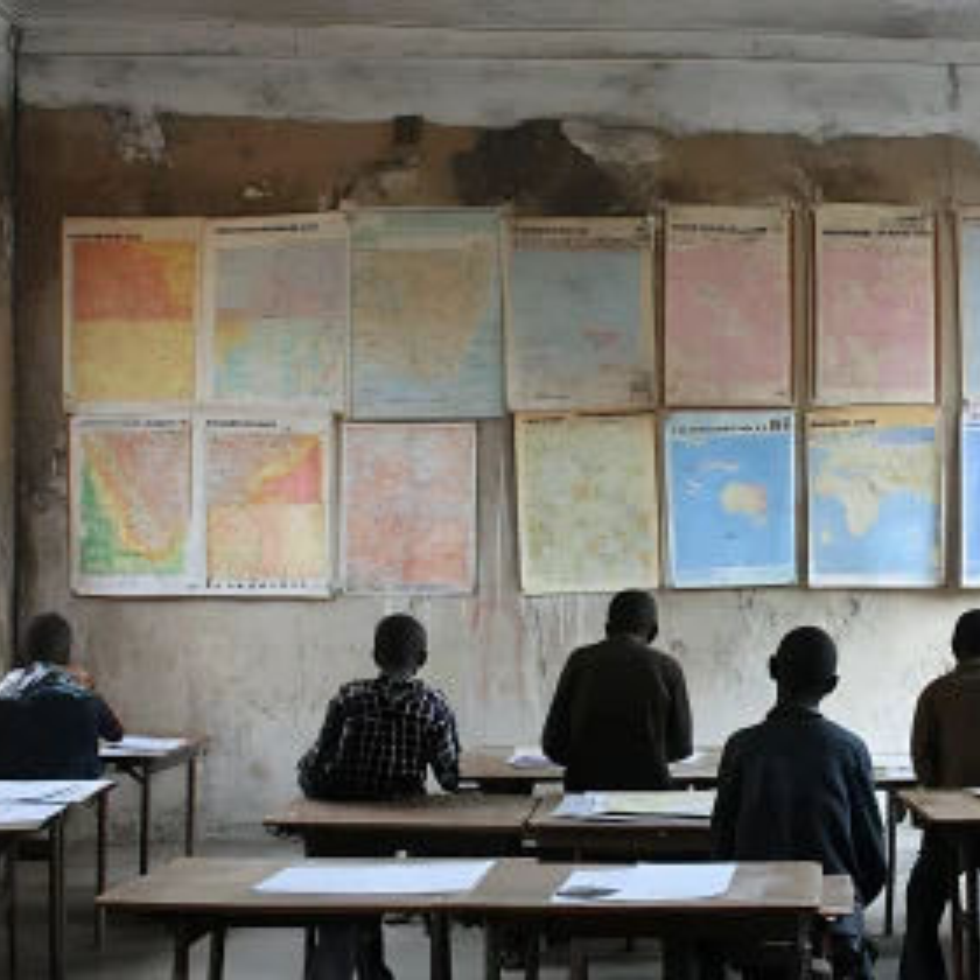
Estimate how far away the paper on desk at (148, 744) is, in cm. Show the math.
Edges: (103, 742), (181, 746)
Actual size ≈ 27.8 cm
Size in pixels = √((181 − 103)² + (746 − 742)²) = 78 px
Focal length ≈ 1530 px
Depth = focal length × actual size ÷ size in pixels = 1530 × 27.8 ÷ 78 = 545.3 cm
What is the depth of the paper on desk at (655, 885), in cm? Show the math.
Edges: (563, 883), (731, 882)
Actual size ≈ 34.0 cm
Size in pixels = √((731 − 563)² + (883 − 882)²) = 168 px
Depth = focal length × actual size ÷ size in pixels = 1530 × 34.0 ÷ 168 = 309.6 cm
